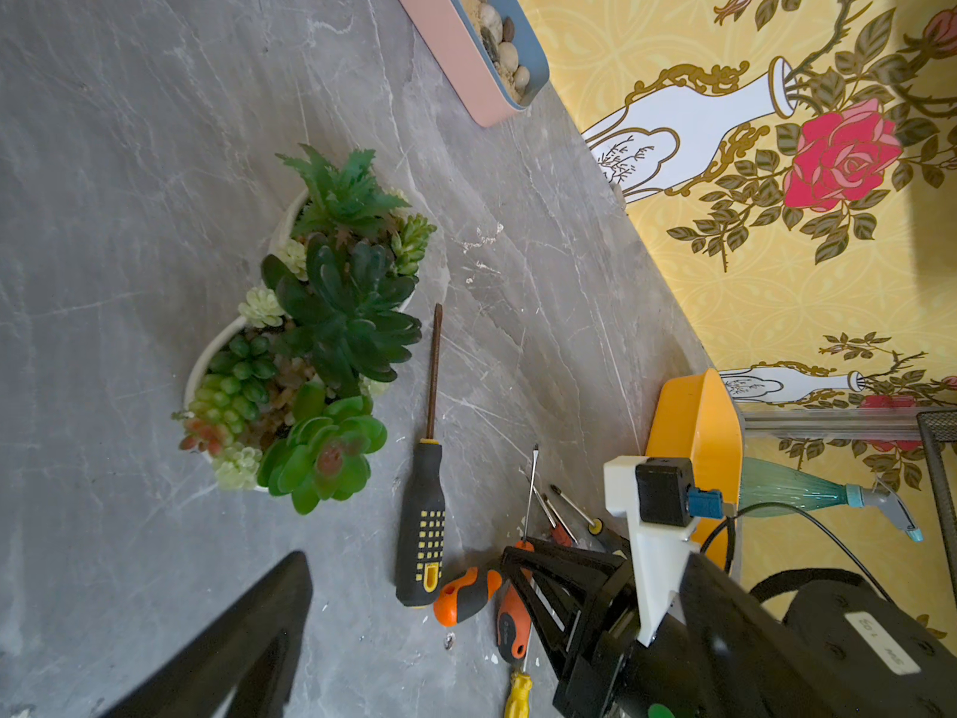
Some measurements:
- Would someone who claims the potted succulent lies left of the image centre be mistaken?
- No.
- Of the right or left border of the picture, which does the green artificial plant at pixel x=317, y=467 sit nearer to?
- Left.
